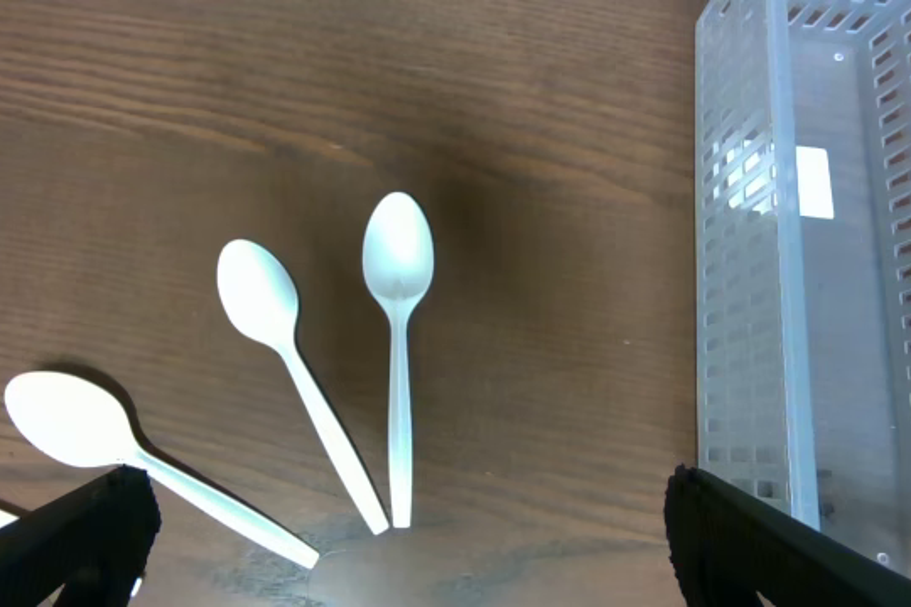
<question>how far in front of the tool tip is the white spoon located at column 68, row 413, along the approach</question>
<answer>14.4 cm</answer>
<question>Does aligning the hand with the white spoon located at column 68, row 413 involve moving right?</question>
<answer>No</answer>
